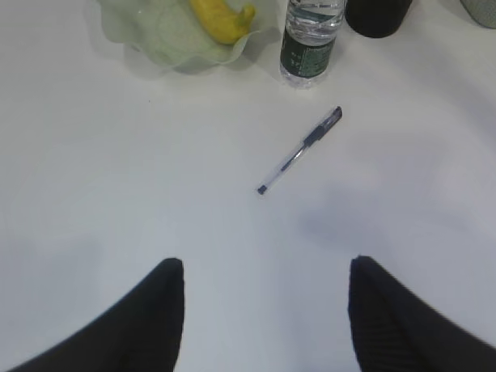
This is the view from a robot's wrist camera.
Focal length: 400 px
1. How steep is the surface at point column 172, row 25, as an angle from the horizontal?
1 degree
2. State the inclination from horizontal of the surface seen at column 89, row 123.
0 degrees
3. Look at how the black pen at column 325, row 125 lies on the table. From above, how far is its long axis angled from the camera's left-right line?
45 degrees
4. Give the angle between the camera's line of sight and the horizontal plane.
68 degrees
